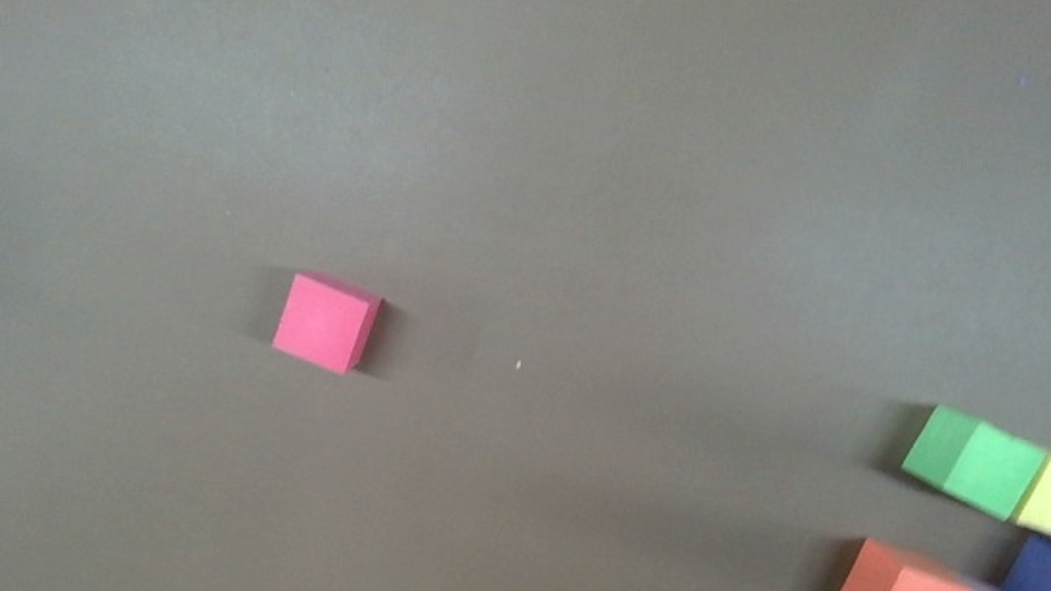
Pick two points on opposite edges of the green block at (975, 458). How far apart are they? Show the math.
Actual span: about 6.3 cm
Edges: (956, 498), (993, 424)
Span in the image = sqrt((993 - 956)^2 + (498 - 424)^2) = 83 px
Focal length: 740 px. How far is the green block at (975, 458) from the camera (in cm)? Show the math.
Depth = focal length * actual span / span in the image = 740 * 6.3 / 83 = 56.2 cm
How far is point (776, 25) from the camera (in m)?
0.562
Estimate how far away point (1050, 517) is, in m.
0.577
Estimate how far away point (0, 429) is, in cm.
64.7
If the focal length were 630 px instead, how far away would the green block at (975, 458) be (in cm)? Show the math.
Depth = focal length * actual span / span in the image = 630 * 6.3 / 83 = 47.8 cm
